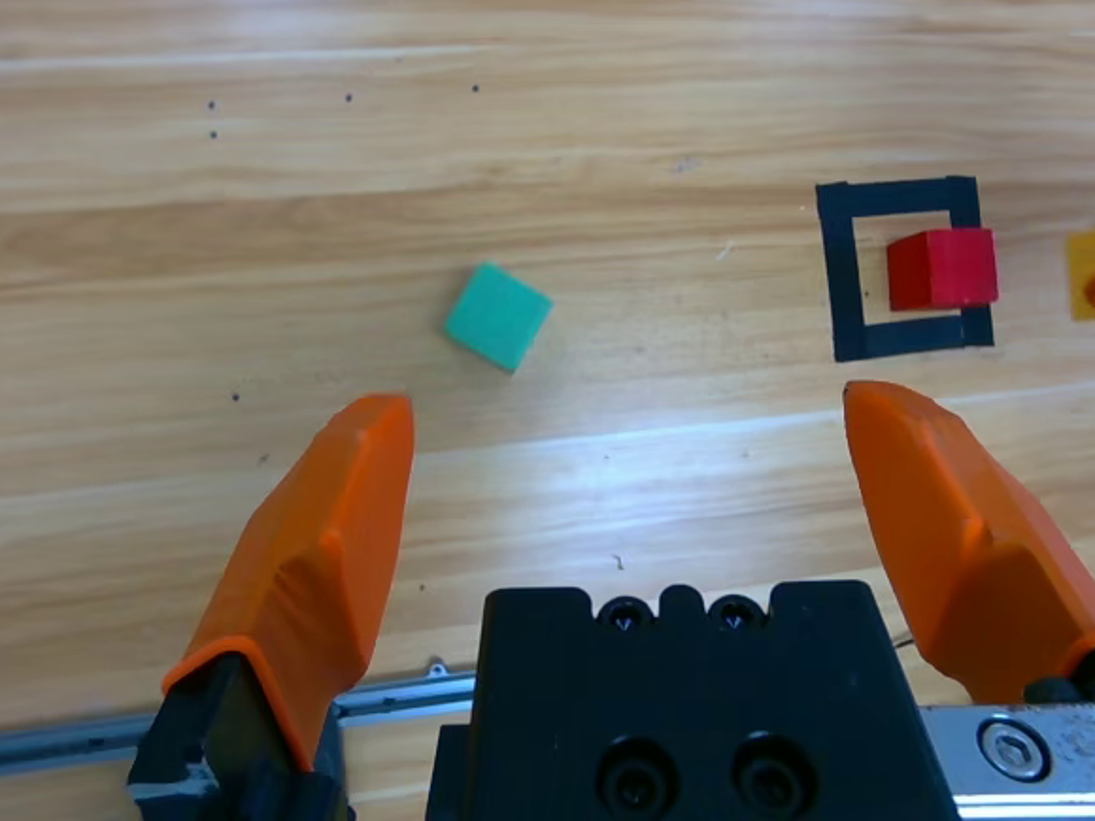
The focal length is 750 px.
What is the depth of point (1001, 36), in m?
0.45
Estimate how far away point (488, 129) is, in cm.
40.2
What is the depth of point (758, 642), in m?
0.08
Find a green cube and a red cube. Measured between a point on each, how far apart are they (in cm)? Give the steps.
Green cube: at (497, 319), depth ≈ 35.7 cm
Red cube: at (941, 268), depth ≈ 39.1 cm
Offset in the image plane ≈ 23.2 cm
Depth offset = 39.1 − 35.7 = 3.4 cm
Total distance = √(offset in the image plane² + depth offset²) = √(23.2² + 3.4²) = 23.4 cm
